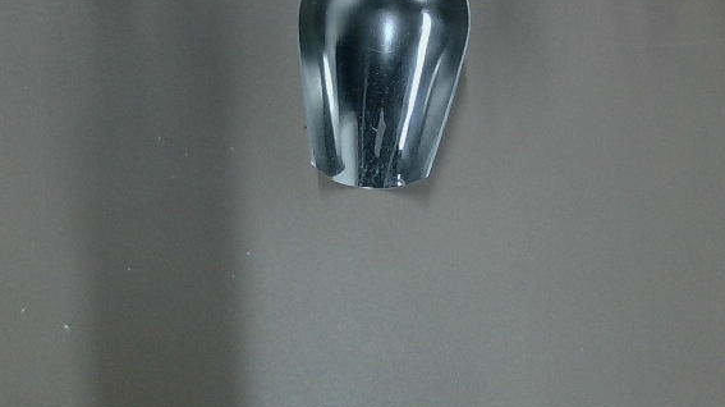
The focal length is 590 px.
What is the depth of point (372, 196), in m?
0.365
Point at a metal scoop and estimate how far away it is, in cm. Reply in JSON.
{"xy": [385, 5], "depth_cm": 32.9}
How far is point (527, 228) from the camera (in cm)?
37.3
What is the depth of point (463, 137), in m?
0.371
